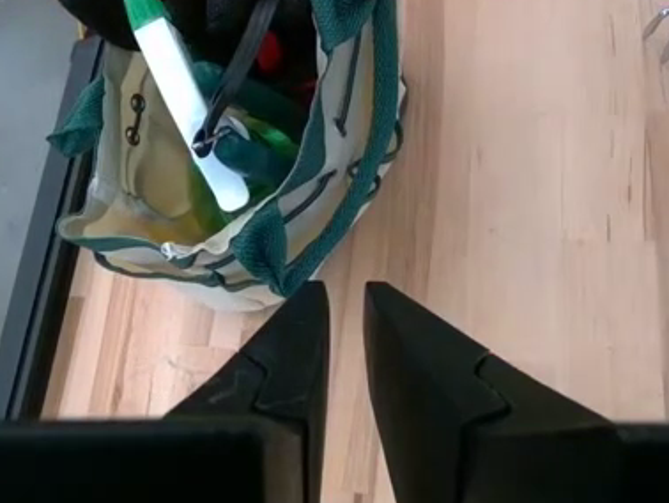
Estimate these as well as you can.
the green spray bottle at column 174, row 84 in-plane TCP correction: Left: 5.7 centimetres and up: 2.7 centimetres
depth at the green spray bottle at column 174, row 84: 21.8 centimetres
